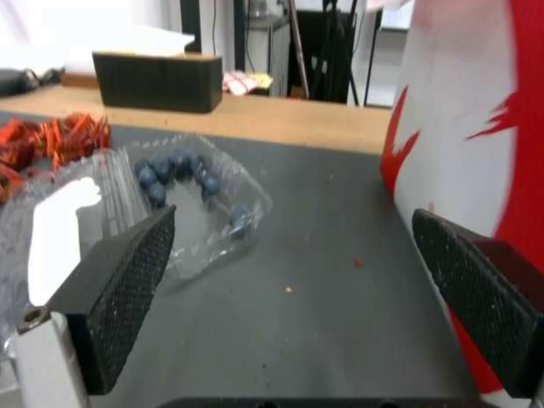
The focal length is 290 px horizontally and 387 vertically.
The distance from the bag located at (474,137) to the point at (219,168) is 23.6 centimetres.
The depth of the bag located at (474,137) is 16.3 centimetres.
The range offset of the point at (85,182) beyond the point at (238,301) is 5.5 centimetres.
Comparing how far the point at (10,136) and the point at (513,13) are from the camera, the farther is the point at (10,136).
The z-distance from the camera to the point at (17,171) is 34.1 centimetres.
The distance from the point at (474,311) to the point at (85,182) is 30.8 centimetres.
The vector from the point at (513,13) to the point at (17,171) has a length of 47.4 centimetres.
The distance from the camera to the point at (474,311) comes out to 8.8 centimetres.
